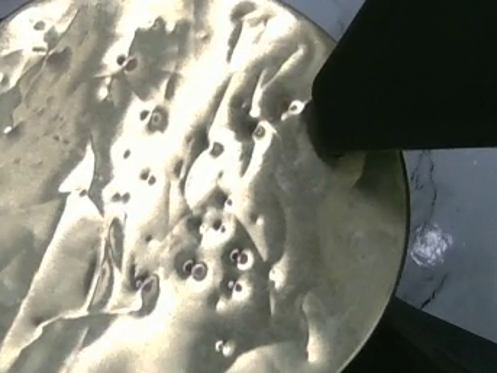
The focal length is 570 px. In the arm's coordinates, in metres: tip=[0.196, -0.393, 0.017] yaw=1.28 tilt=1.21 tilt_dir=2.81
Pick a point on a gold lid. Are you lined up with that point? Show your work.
Gold lid: pixel (144, 250)
Where the gripper would land if lowered vertically: (160, 279)
Gap right in the image ~ -0.006 m
Gap up in the image ~ -0.008 m (measured parallel to the ground, though from here the point appears above the landing spot)
Image right, in the arm's axes = (cos(yaw), sin(yaw)) = (cos(1.28), sin(1.28)) = (0.287, 0.958)
Image up, in the arm's axes = (-sin(yaw), cos(yaw)) = (-0.958, 0.287)
Move = gap right * image right + gap up * image up = -0.006 * (0.287, 0.958) + (-0.008) * (-0.958, 0.287) = (0.006, -0.008) m
Goal = tip + move = (0.196, -0.393) + (0.006, -0.008) = (0.202, -0.401) m
Distance to move = sqrt(0.006**2 + (-0.008)**2) = 0.010 m
Lined up (within 0.02 m)? 0.010 < 0.02, so yes
